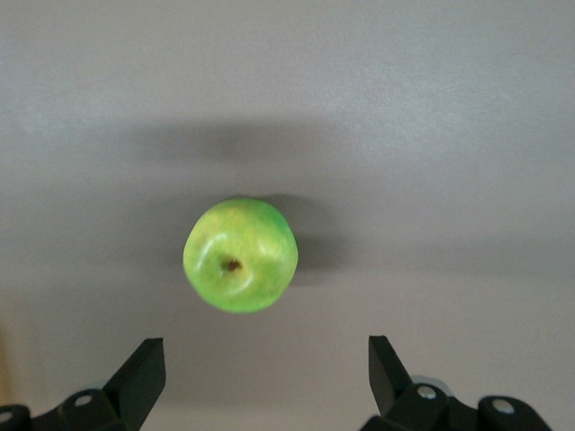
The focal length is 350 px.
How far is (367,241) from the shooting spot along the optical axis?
285 mm

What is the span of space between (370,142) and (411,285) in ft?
0.408

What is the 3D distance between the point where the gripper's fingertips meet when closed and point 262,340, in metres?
0.162

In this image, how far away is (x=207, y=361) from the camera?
0.327 metres

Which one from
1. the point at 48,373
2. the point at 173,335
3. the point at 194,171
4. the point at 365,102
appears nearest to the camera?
the point at 365,102

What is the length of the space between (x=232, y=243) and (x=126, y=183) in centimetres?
12.7

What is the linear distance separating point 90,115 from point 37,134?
2.02 inches

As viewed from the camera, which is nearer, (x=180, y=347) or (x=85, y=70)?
(x=85, y=70)

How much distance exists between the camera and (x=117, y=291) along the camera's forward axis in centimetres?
31.7

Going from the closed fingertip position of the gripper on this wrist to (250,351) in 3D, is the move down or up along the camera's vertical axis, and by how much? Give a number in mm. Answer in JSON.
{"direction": "down", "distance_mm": 65}

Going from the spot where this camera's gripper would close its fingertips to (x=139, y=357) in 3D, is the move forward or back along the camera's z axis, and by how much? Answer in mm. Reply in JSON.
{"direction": "back", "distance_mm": 34}

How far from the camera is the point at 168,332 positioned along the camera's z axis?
323 millimetres

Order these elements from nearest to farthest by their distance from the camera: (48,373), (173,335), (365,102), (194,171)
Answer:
(365,102) < (194,171) < (173,335) < (48,373)

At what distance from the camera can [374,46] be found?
0.248 metres

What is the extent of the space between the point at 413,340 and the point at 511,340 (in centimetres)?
8.2

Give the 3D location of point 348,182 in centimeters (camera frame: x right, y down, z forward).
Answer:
(4.6, -2.7, 27.4)

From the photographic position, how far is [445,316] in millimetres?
295

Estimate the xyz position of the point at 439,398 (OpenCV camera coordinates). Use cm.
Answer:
(4.4, 5.3, 10.1)

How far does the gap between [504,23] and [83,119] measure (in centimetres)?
32.4

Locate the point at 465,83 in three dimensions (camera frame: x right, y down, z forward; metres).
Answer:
(0.127, -0.096, 0.249)

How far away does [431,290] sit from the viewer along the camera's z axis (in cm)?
29.0

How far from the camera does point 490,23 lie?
9.38 inches

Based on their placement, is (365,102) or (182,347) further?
(182,347)

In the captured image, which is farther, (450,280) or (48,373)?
(48,373)

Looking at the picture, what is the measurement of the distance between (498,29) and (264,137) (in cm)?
18.1

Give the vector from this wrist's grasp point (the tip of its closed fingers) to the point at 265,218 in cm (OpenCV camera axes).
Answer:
(-0.6, -5.9, 7.7)

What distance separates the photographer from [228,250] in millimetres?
229
